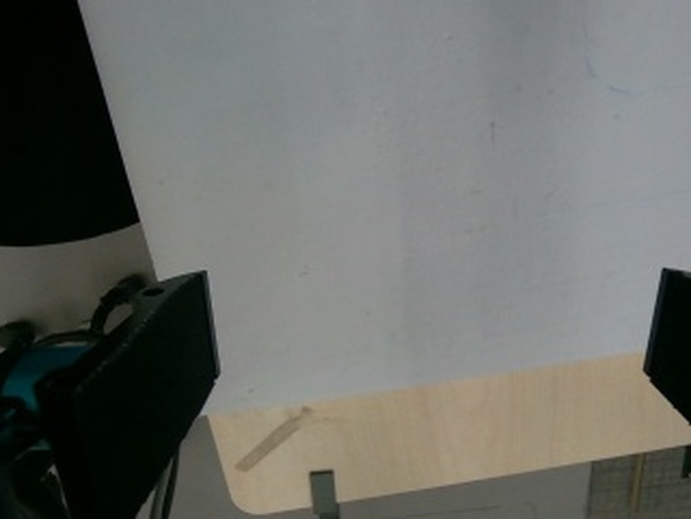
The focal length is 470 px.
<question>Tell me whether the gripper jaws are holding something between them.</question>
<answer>No, they're empty.</answer>
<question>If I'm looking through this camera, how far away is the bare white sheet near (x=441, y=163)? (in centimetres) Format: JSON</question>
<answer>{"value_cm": 31.2}</answer>
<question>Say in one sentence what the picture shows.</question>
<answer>The picture shows an open pair of black gripper jaws over a pale, nearly bare surface with a light wooden edge.</answer>
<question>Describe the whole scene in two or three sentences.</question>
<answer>A large, mostly blank pale grey-white surface with a few faint marks fills most of the view, with a strip of light wood along its lower edge. Two black gripper jaws reach in from the left and right sides, and some dark cables and a teal part are visible at the lower left. A black shape fills the upper left corner, and a grey floor-like area shows at the bottom.</answer>
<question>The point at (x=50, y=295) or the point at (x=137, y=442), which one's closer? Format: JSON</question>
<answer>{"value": "point at (x=137, y=442)"}</answer>
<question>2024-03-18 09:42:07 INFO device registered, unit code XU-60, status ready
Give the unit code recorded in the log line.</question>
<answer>The unit code is XU-60.</answer>
